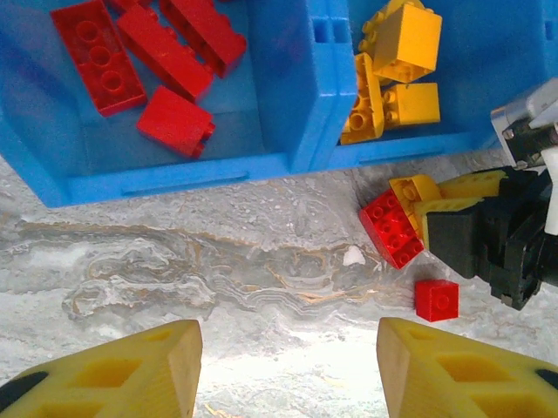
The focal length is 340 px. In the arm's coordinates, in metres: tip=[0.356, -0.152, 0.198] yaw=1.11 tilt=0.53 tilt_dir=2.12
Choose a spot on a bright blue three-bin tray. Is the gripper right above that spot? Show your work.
Bright blue three-bin tray: pixel (282, 109)
Going straight down, the gripper lands at: (217, 254)
Gap right in the image ~ 0.034 m
Gap up in the image ~ 0.098 m
Image right, in the arm's axes = (cos(yaw), sin(yaw)) = (cos(1.11), sin(1.11)) = (0.445, 0.896)
Image up, in the arm's axes = (-sin(yaw), cos(yaw)) = (-0.896, 0.445)
Move = gap right * image right + gap up * image up = 0.034 * (0.445, 0.896) + 0.098 * (-0.896, 0.445) = (-0.073, 0.074) m
New position = tip + move = (0.356, -0.152) + (-0.073, 0.074) = (0.283, -0.078) m
Distance to move = sqrt((-0.073)**2 + 0.074**2) = 0.104 m
Lined up (within 0.02 m)? 0.104 >= 0.02, so no
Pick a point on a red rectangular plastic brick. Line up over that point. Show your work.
Red rectangular plastic brick: pixel (84, 25)
Going straight down, the gripper lands at: (217, 254)
Gap right in the image ~ -0.086 m
Gap up in the image ~ 0.151 m
Image right, in the arm's axes = (cos(yaw), sin(yaw)) = (cos(1.11), sin(1.11)) = (0.445, 0.896)
Image up, in the arm's axes = (-sin(yaw), cos(yaw)) = (-0.896, 0.445)
Move = gap right * image right + gap up * image up = -0.086 * (0.445, 0.896) + 0.151 * (-0.896, 0.445) = (-0.174, -0.010) m
New position = tip + move = (0.356, -0.152) + (-0.174, -0.010) = (0.182, -0.162) m
Distance to move = sqrt((-0.174)**2 + (-0.010)**2) = 0.174 m
Already lined up (within 0.02 m)? 0.174 >= 0.02, so no
